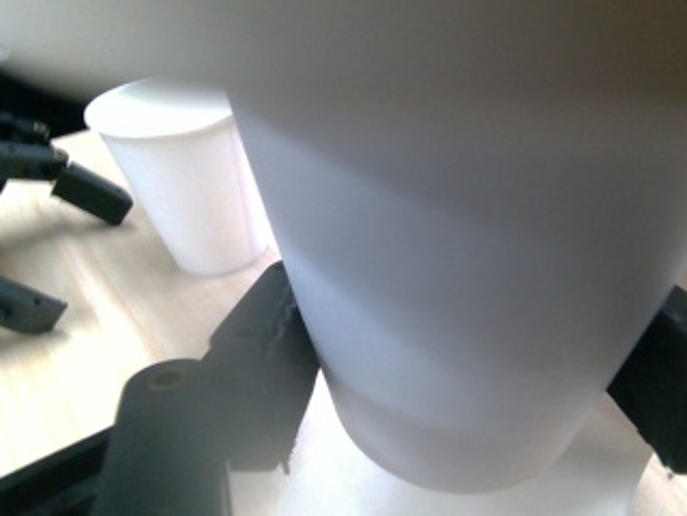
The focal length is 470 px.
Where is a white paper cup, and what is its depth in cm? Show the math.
Position in the image: (220, 213)
Edge pixels: (138, 81), (252, 258)
Span in the image = √((252 - 138)² + (258 - 81)²) = 211 px
Actual span ≈ 11.6 cm
Distance = focal length × actual span / span in the image = 470 × 11.6 / 211 = 25.8 cm
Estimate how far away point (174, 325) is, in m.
0.239
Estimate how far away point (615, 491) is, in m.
0.161
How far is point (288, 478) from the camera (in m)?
0.177
